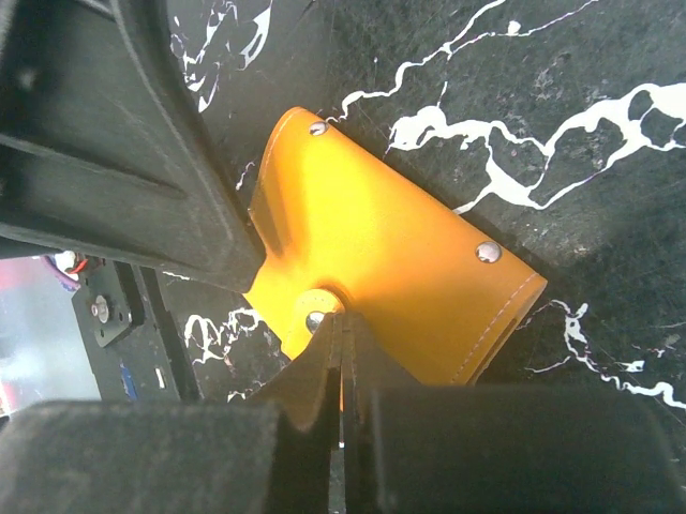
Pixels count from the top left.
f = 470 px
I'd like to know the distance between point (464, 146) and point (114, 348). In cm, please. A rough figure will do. The estimated distance from point (114, 348) to point (464, 146) is 30 centimeters.
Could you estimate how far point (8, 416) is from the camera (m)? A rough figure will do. In this image, the depth of point (8, 416) is roughly 0.62 meters.
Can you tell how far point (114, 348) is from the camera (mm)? The estimated depth of point (114, 348) from the camera is 337 millimeters.
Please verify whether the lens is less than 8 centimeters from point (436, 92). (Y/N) N
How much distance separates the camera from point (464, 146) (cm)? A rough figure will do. Point (464, 146) lies at roughly 14 centimeters from the camera.
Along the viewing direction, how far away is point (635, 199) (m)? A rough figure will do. Point (635, 199) has a depth from the camera of 0.11 meters.
